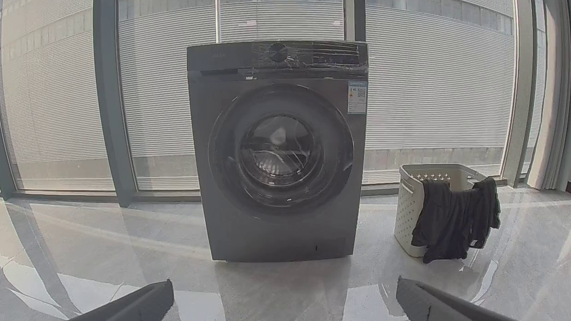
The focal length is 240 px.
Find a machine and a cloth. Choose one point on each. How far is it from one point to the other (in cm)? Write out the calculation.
Machine: pixel (278, 111), depth ≈ 75.5 cm
Cloth: pixel (456, 221), depth ≈ 79.2 cm
Difference in the image plane ≈ 80.1 cm
Depth difference = 79.2 − 75.5 = 3.7 cm
Total distance = √(difference in the image plane² + depth difference²) = √(80.1² + 3.7²) = 80.2 cm
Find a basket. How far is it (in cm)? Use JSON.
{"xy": [461, 177], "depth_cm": 98.6}
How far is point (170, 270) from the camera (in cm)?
88.9
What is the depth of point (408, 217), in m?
0.924
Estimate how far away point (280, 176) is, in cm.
83.2
